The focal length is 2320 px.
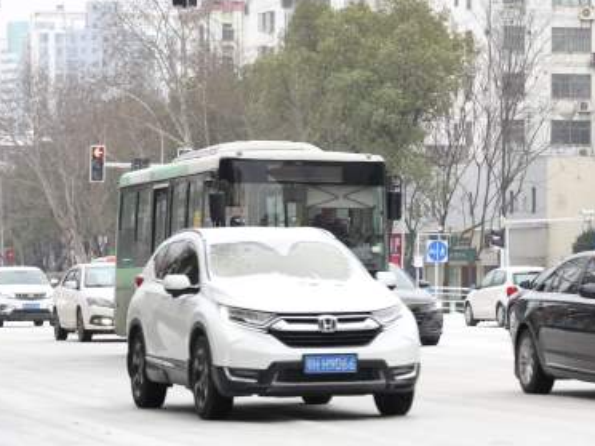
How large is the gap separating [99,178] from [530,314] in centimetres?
4801

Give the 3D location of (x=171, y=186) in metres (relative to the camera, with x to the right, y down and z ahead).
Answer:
(-1.74, -0.51, 32.31)

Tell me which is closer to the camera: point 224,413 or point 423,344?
point 224,413

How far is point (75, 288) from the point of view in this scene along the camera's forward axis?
44863 mm

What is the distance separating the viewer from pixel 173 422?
62.7 ft

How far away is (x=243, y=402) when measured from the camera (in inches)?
874

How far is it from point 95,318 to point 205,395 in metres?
24.5

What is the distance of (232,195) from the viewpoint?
98.8 feet

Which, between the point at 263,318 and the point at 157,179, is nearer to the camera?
the point at 263,318

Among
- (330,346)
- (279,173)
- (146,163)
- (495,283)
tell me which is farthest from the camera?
(495,283)

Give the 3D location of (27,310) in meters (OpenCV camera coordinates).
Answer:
(-7.04, 2.30, 60.97)

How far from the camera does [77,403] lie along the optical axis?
73.5ft

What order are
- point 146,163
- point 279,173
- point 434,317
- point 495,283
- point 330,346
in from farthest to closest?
point 495,283 > point 146,163 > point 434,317 > point 279,173 > point 330,346

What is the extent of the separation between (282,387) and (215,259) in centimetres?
197

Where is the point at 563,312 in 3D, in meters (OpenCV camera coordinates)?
(2.53, 0.85, 21.99)

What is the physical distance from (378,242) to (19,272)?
33.4 meters

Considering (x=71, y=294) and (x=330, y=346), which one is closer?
(x=330, y=346)

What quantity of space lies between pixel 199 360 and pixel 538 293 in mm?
4835

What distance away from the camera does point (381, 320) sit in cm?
1906

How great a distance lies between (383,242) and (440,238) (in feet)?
149

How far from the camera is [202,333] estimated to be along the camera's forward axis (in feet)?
63.6

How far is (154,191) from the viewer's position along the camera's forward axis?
33.2 metres

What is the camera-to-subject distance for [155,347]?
20848mm
